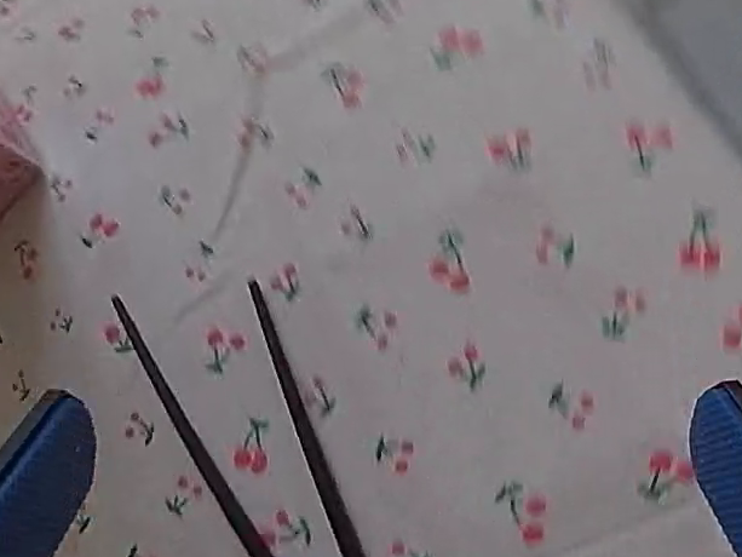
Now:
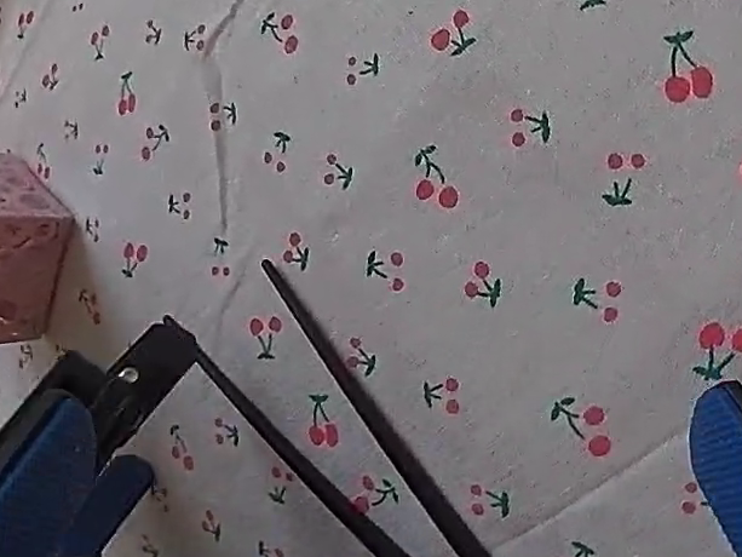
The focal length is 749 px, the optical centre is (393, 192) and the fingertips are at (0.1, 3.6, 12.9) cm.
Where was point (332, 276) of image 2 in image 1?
[317, 316]
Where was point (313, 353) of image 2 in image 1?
[273, 380]
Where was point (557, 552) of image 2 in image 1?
out of view
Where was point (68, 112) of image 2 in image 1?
[78, 69]
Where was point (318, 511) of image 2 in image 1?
[219, 531]
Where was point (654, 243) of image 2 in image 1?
[633, 374]
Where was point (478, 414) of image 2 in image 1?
[424, 480]
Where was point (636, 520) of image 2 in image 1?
out of view
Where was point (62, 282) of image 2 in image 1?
[0, 226]
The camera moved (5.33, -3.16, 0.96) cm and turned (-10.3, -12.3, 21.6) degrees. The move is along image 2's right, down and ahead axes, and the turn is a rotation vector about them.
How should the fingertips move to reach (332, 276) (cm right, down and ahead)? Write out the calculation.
Match in image 1: (317, 316)
Lens distortion: small
Without the rotation = (317, 316) rotated by (10.3, 12.3, -21.6) degrees = (501, 172)
Shift in x = 501 − 332 = 169 px
Pixels from centre = 501 − 393 = 108 px
Depth = (focal length × move right − pixels from centre × move ahead) ÷ shift = (749 × 5.33 − 108 × 0.96) ÷ 169 = (3992.17 − 103.68) ÷ 169 = 3888.49 ÷ 169 = 23.0 cm
Right of the camera = (x − centre x) × depth ÷ focal length = (332 − 393) × 23.0 ÷ 749 = -1.9 cm
Down from the camera = (y − centre y) × depth ÷ focal length = (276 − 192) × 23.0 ÷ 749 = 2.6 cm
Offset = (right, down, depth) − fingertips = (-1.9, 2.6, 23.0) − (0.1, 3.6, 12.9) = (-2.0, -1.0, 10.1) cm
Between the fingers? no
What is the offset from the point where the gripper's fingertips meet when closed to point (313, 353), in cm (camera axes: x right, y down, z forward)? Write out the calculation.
Match in image 1: (273, 380)
Lens distortion: small
Without the rotation = (273, 380) rotated by (10.3, 12.3, -21.6) degrees = (483, 244)
Shift in x = 483 − 313 = 170 px
Pixels from centre = 483 − 393 = 90 px
Depth = (focal length × move right − pixels from centre × move ahead) ÷ shift = (749 × 5.33 − 90 × 0.96) ÷ 170 = (3992.17 − 86.4) ÷ 170 = 3905.77 ÷ 170 = 23.0 cm
Right of the camera = (x − centre x) × depth ÷ focal length = (313 − 393) × 23.0 ÷ 749 = -2.5 cm
Down from the camera = (y − centre y) × depth ÷ focal length = (353 − 192) × 23.0 ÷ 749 = 4.9 cm
Offset = (right, down, depth) − fingertips = (-2.5, 4.9, 23.0) − (0.1, 3.6, 12.9) = (-2.6, 1.3, 10.1) cm
Between the fingers? no
